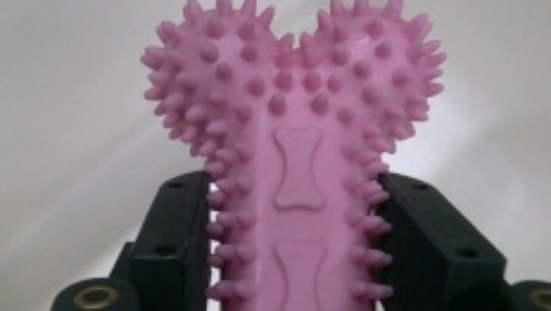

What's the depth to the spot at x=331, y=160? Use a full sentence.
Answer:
The distance from the camera to the spot at x=331, y=160 comes out to 0.091 m.
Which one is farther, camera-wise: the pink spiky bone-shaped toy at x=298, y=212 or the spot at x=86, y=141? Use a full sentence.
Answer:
Looking at the pink spiky bone-shaped toy at x=298, y=212 and the spot at x=86, y=141, the one further back is the spot at x=86, y=141.
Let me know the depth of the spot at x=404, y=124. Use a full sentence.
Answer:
The photo places the spot at x=404, y=124 at a depth of 0.099 m.
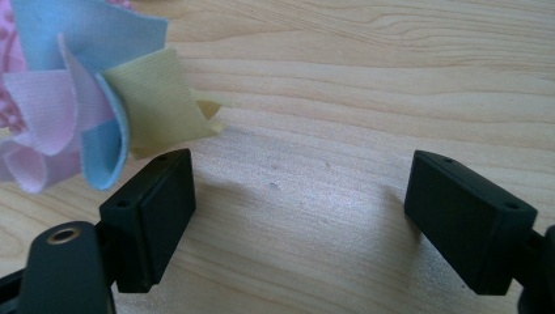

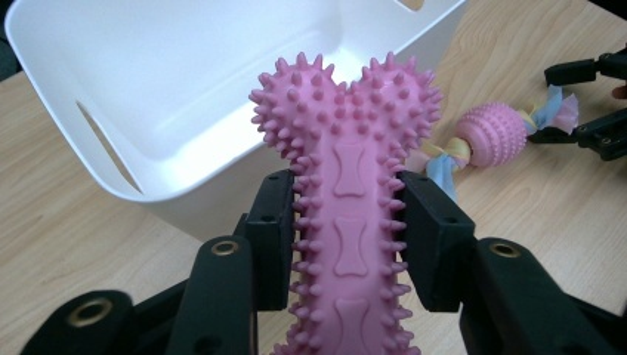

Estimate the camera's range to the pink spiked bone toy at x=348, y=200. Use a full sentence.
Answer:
Measured from the camera, the pink spiked bone toy at x=348, y=200 is 0.086 m away.
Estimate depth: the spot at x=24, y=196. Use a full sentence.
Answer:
Measured from the camera, the spot at x=24, y=196 is 0.297 m away.
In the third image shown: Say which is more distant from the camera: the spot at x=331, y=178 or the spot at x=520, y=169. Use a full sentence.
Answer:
Of the two, the spot at x=331, y=178 and the spot at x=520, y=169, the farther is the spot at x=520, y=169.
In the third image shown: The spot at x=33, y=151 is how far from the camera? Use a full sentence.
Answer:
The estimated depth of the spot at x=33, y=151 from the camera is 0.315 m.
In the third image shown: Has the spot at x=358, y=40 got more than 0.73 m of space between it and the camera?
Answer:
No
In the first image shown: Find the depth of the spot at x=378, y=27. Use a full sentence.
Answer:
The photo places the spot at x=378, y=27 at a depth of 0.095 m.
